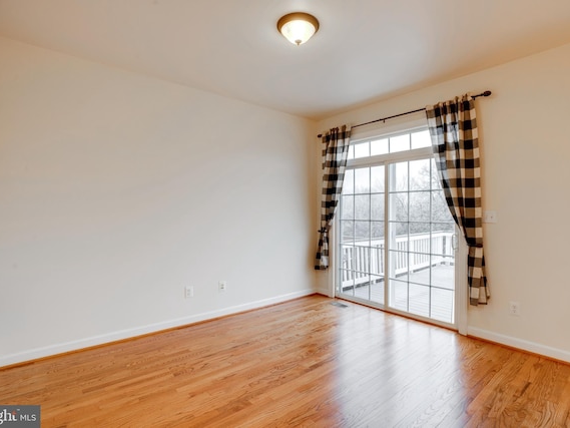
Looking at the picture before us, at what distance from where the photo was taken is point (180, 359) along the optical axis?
268cm

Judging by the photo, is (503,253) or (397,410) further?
(503,253)

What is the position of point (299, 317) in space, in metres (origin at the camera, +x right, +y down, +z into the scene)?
(0.17, 1.21, 3.69)

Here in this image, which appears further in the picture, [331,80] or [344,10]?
[331,80]

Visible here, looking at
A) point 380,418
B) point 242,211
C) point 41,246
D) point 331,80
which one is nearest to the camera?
point 380,418

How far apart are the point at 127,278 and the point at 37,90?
5.87 feet

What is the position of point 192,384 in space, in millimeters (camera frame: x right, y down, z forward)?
(-666, 1233, 2290)

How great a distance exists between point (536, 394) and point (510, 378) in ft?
0.66

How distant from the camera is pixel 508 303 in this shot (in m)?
2.87

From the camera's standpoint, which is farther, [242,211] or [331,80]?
[242,211]

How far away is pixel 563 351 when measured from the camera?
2555 mm

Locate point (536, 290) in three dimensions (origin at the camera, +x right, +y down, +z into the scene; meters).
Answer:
(2.20, 0.67, 2.71)

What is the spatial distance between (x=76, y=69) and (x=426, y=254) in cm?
391

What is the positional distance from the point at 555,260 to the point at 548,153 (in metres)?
0.90

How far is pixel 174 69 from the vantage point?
3.05 m

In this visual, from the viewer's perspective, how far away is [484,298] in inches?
116

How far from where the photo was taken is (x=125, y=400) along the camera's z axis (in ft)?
6.90

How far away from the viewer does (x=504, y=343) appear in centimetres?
286

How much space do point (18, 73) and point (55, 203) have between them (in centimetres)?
108

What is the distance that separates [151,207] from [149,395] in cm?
173

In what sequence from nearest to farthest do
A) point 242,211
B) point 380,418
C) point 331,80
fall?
point 380,418 → point 331,80 → point 242,211

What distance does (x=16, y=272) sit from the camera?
2588mm

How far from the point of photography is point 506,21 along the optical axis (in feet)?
7.30
